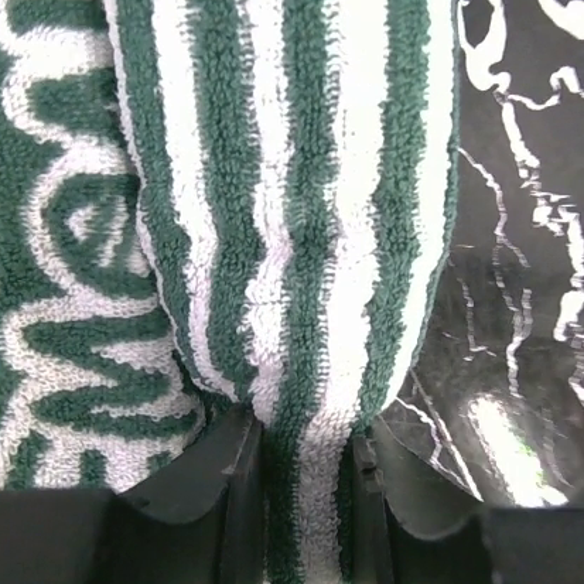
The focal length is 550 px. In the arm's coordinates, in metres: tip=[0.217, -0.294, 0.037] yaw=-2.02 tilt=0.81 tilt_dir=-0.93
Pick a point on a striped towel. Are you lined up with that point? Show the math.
Striped towel: at (156, 208)
Going straight down, the gripper lands at: (271, 384)
Offset right in the picture ~ -0.042 m
Offset up in the picture ~ 0.050 m
Picture right, in the arm's axes = (cos(yaw), sin(yaw)) = (cos(-2.02), sin(-2.02)) = (-0.434, -0.901)
Picture up, in the arm's axes = (-sin(yaw), cos(yaw)) = (0.901, -0.434)
Move = offset right * picture right + offset up * picture up = -0.042 * (-0.434, -0.901) + 0.050 * (0.901, -0.434) = (0.063, 0.016) m
New position = tip + move = (0.217, -0.294) + (0.063, 0.016) = (0.280, -0.278) m
Length of the move = sqrt(0.063**2 + 0.016**2) = 0.065 m
Lined up (within 0.02 m)? 0.065 >= 0.02, so no
